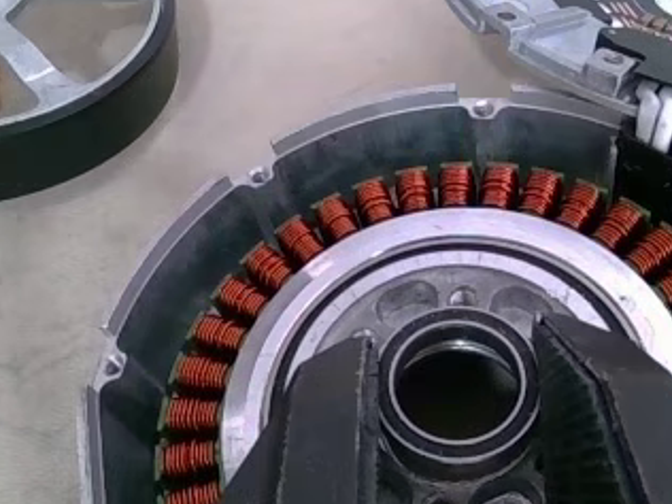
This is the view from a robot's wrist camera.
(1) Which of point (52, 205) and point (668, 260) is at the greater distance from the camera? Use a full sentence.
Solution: In this photo, of point (52, 205) and point (668, 260), the more distant one is point (52, 205).
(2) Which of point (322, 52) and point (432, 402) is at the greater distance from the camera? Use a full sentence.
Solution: In this photo, of point (322, 52) and point (432, 402), the more distant one is point (322, 52).
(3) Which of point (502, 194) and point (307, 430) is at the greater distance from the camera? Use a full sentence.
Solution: In this photo, of point (502, 194) and point (307, 430), the more distant one is point (502, 194).
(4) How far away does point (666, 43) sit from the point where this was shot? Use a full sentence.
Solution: The range from the camera to point (666, 43) is 0.123 m.
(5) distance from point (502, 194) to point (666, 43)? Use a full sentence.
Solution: The vector from point (502, 194) to point (666, 43) has a length of 0.033 m.
